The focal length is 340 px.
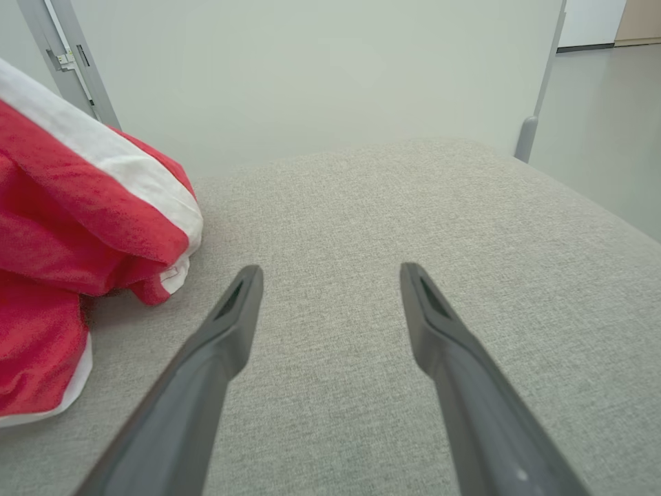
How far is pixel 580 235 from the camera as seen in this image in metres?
0.276

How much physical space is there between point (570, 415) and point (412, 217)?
17.8 centimetres

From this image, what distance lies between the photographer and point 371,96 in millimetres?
740

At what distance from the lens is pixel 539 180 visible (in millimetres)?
364

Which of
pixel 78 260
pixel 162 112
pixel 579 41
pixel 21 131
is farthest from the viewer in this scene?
pixel 579 41

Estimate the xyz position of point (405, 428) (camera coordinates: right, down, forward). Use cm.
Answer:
(3.6, 8.7, 16.4)

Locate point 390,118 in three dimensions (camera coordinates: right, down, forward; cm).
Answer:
(13.9, -29.7, 78.1)

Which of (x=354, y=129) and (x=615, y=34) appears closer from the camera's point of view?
(x=354, y=129)

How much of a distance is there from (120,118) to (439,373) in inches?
29.90

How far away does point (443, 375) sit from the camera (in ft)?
0.245

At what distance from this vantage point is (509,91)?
82.4 centimetres

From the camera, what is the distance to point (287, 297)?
8.93 inches

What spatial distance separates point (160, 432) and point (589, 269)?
287mm

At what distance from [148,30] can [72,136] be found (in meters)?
0.560

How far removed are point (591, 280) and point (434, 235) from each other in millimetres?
109

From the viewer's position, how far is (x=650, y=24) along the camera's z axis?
3.031 metres

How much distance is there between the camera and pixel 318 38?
2.128ft

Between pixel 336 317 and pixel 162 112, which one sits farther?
pixel 162 112

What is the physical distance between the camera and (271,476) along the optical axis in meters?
0.149

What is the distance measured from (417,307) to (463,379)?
0.024 m

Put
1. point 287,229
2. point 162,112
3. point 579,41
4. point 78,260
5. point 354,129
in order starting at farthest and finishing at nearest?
1. point 579,41
2. point 354,129
3. point 162,112
4. point 287,229
5. point 78,260

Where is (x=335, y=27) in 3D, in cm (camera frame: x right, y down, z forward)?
(1.1, -42.3, 64.6)

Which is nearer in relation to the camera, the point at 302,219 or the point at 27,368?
the point at 27,368
